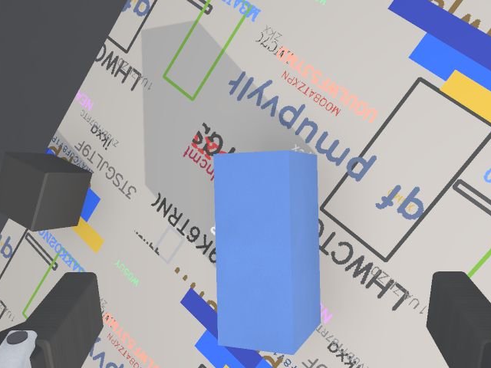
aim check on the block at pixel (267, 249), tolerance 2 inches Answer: Yes
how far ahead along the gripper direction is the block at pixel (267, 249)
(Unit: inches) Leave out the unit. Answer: 2.9
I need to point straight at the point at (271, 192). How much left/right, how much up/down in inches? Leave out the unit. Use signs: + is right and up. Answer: +0.1, +0.3
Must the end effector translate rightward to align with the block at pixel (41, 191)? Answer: No
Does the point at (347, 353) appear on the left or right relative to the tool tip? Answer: right
